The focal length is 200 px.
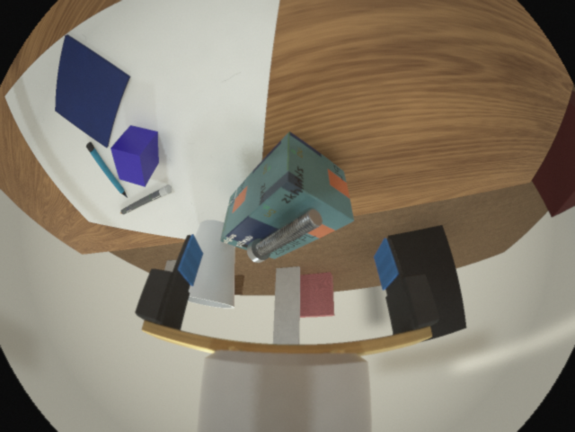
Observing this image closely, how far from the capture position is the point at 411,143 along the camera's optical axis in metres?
0.133

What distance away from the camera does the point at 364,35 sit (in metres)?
0.071

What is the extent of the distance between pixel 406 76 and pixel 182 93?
0.493ft

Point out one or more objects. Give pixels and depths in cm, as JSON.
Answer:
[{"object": "pencil", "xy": [147, 199], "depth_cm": 18.9}, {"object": "block", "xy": [136, 155], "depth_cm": 10.9}, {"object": "bolt", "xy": [284, 236], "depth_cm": 12.8}, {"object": "pen", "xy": [105, 168], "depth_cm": 14.7}, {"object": "box", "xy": [287, 196], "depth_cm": 11.5}, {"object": "cup", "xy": [214, 268], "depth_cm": 20.2}]

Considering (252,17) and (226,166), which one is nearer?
(252,17)

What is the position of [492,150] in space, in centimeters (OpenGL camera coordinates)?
(21.5, 6.8, -11.5)

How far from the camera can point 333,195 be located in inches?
5.19

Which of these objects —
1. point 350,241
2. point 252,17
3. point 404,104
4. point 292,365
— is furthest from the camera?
point 350,241

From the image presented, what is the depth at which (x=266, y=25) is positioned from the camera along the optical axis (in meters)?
0.071

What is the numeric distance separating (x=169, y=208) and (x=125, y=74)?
6.78 inches

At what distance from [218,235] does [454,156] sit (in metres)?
0.274

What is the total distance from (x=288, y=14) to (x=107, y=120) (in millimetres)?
164

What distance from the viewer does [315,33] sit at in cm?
7.5

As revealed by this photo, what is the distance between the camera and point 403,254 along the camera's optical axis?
5.524ft

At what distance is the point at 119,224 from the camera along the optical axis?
0.872 feet

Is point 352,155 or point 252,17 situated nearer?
point 252,17

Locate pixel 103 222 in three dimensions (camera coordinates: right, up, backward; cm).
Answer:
(-36.1, -1.3, -26.5)

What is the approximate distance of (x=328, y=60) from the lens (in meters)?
0.089
